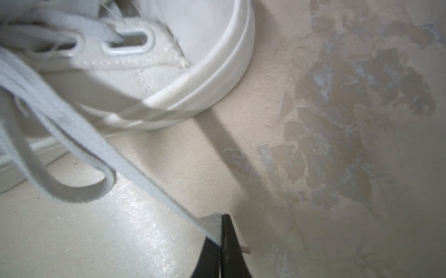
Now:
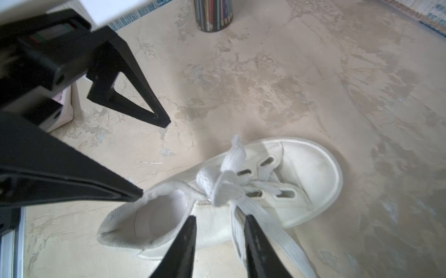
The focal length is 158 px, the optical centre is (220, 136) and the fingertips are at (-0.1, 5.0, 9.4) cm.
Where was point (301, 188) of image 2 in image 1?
[163, 25]
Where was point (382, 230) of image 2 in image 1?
[308, 111]
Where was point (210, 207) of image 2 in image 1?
out of view
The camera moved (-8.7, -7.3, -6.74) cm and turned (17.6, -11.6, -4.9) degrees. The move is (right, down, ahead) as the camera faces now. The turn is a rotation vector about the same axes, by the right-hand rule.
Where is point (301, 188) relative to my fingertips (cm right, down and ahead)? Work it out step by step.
Match in image 1: (163, 25)
Lens distortion: small
Corrected for the turn = (163, 25) rotated by (-17.6, 11.6, 4.9) degrees = (209, 87)
Shift in y = 87 − 188 = -101 px
Pixels from centre = 87 − 136 = -49 px
Depth = (focal length × move down − pixels from centre × move ahead) / shift = (158 × (-7.3) − (-49) × (-6.74)) / (-101) = (-1153.4 − 330.26) / (-101) = -1483.66 / (-101) = 14.7 cm
Right of the camera ≈ 7.5 cm
Down from the camera ≈ 4.5 cm
Offset = (right, down, depth) − fingertips = (7.5, 4.5, 14.7) − (-0.1, 5.0, 9.4) = (7.6, -0.5, 5.3) cm
Would closing now pinch that exact spot? no
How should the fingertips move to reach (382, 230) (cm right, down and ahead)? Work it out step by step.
Match in image 1: (308, 111)
Lens distortion: small, but non-square pixels can throw off triangulation
Depth ≈ 17.3 cm
Right of the camera ≈ 17.8 cm
Down from the camera ≈ 9.7 cm
Offset = (right, down, depth) − fingertips = (17.8, 9.7, 17.3) − (-0.1, 5.0, 9.4) = (17.9, 4.7, 7.9) cm
Would closing now pinch that exact spot? no
